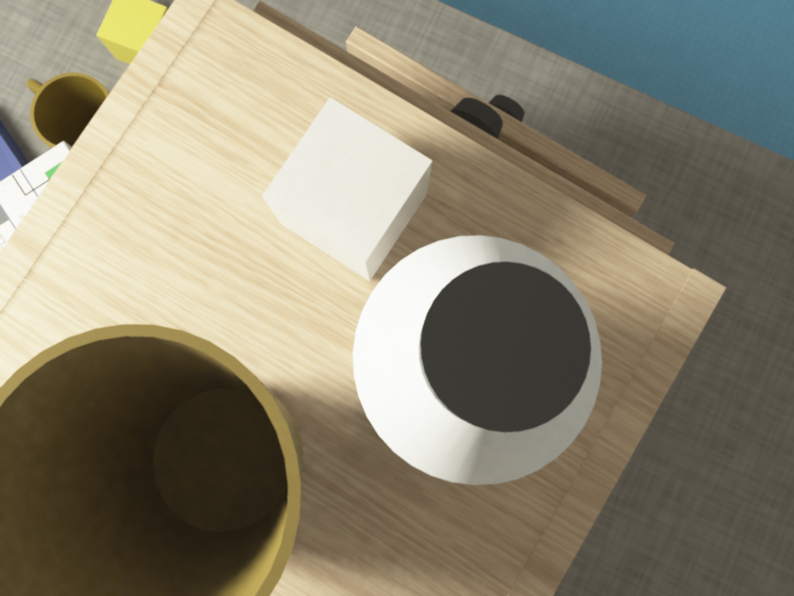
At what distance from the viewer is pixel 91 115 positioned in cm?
65.6

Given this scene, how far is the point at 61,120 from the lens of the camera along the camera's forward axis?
625 mm

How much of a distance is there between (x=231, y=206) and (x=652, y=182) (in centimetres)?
51.3

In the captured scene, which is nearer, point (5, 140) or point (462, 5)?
point (5, 140)

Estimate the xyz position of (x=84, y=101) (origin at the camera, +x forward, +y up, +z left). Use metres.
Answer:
(0.630, 0.172, 0.273)

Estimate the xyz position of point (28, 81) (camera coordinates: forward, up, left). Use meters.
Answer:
(0.604, 0.181, 0.308)

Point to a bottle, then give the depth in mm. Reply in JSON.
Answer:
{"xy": [477, 360], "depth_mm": 126}

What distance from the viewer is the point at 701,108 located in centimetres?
153.9

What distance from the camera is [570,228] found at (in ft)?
0.92

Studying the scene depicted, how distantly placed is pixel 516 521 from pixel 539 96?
0.52 metres

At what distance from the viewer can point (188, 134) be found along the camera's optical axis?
0.935 ft

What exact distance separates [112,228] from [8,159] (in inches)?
18.03

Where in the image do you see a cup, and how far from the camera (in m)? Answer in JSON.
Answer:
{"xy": [144, 470], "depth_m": 0.258}

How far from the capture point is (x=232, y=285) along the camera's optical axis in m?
0.28

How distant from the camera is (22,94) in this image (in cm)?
69.7

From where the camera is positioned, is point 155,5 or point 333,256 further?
point 155,5

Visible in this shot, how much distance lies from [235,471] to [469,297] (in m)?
0.17

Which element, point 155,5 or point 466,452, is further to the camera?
point 155,5

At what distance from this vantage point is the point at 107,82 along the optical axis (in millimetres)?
699
